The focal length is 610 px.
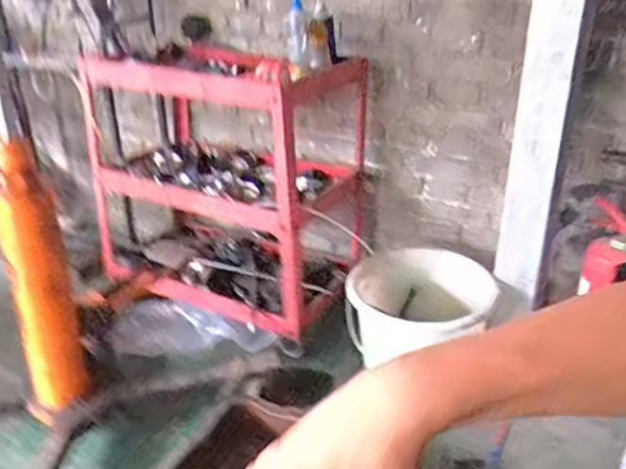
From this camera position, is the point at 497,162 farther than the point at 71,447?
Yes

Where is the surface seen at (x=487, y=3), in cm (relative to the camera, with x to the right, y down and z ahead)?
(47.0, -62.3, 165.3)

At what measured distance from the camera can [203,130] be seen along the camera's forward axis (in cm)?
212.2

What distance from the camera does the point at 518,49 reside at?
1.633m

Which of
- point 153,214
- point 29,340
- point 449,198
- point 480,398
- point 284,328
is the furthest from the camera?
point 153,214

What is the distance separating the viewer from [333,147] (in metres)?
1.950

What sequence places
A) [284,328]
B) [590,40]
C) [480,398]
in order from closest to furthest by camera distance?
[480,398]
[590,40]
[284,328]

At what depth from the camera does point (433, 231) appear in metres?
2.012

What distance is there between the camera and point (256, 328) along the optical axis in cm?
175.8

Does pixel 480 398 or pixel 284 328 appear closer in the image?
pixel 480 398

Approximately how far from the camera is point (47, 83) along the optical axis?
1.981m

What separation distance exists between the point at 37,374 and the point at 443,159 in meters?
1.265

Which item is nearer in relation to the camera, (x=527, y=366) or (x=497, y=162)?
(x=527, y=366)

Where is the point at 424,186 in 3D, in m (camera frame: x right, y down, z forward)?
(0.355, -0.153, 1.963)

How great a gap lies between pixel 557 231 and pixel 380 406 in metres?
1.654

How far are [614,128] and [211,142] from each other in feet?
4.082

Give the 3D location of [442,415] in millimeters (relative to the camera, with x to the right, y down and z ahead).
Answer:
(58, 81, 274)

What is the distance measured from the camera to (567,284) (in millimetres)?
1845

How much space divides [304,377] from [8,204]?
2.599 ft

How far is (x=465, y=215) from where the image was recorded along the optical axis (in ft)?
6.435

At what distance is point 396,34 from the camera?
173.4 centimetres

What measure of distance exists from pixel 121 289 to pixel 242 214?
1.895ft

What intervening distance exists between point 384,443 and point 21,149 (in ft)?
3.770
